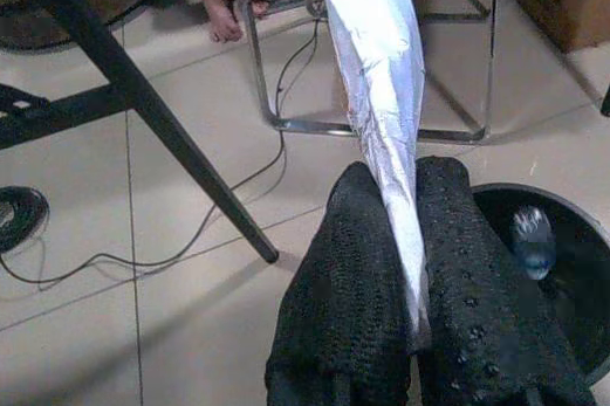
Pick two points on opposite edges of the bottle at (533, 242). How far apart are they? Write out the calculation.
True span ≈ 4.7 cm
Opposite edges: (513, 245), (554, 241)
Span in pixels = √((554 − 513)² + (245 − 241)²) = 41 px
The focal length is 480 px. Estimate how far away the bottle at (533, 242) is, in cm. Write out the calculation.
Depth = focal length × true span / span in pixels = 480 × 4.7 / 41 = 55.0 cm
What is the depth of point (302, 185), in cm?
89.9
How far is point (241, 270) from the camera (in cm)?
82.6
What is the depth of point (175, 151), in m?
0.533
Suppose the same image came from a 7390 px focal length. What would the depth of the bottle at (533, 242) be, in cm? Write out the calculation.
Depth = focal length × true span / span in pixels = 7390 × 4.7 / 41 = 847.1 cm
